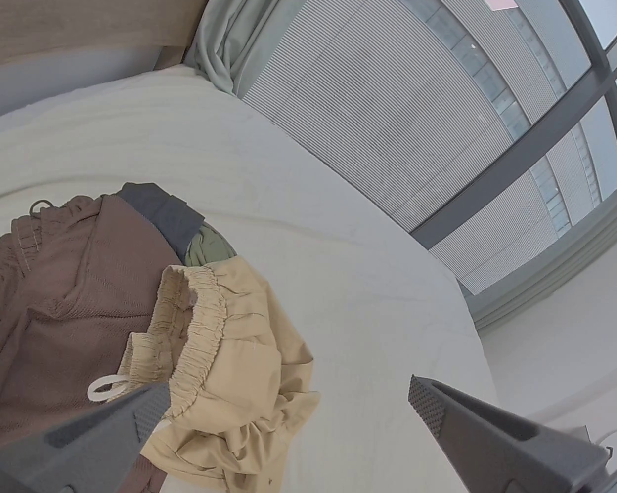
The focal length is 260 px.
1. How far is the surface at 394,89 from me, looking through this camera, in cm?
approx. 107.5 cm
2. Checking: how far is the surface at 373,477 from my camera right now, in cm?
approx. 34.0 cm
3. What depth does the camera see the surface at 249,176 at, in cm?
approx. 64.4 cm
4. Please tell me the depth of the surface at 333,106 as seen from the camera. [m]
approx. 1.140 m
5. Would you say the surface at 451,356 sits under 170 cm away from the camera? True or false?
true
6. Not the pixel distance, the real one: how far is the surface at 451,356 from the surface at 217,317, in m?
approx. 0.918 m
